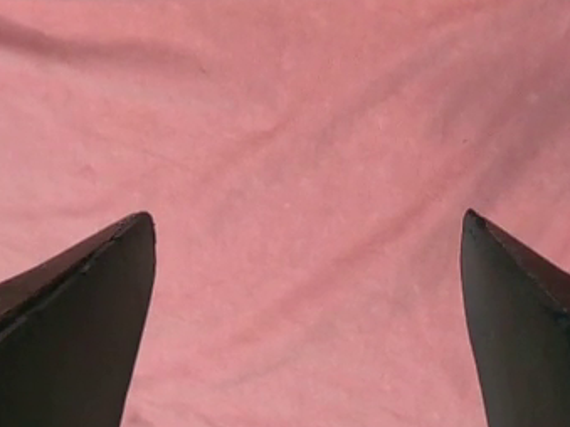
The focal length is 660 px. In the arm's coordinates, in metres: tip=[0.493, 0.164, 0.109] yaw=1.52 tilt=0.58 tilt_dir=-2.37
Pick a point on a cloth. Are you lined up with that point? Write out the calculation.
Cloth: at (305, 5)
Spot straight below the gripper: (431, 87)
Error right in the picture ≈ -0.046 m
Error up in the picture ≈ 0.022 m
Picture right, in the arm's axes = (cos(yaw), sin(yaw)) = (cos(1.52), sin(1.52)) = (0.051, 0.999)
Picture up, in the arm's axes = (-sin(yaw), cos(yaw)) = (-0.999, 0.051)
Move = error right × picture right + error up × picture up = -0.046 × (0.051, 0.999) + 0.022 × (-0.999, 0.051) = (-0.024, -0.045) m
Target = tip + move = (0.493, 0.164) + (-0.024, -0.045) = (0.469, 0.119) m
Distance to move = √((-0.024)² + (-0.045)²) = 0.051 m
Lined up (within 0.02 m)? 0.051 ≥ 0.02, so no
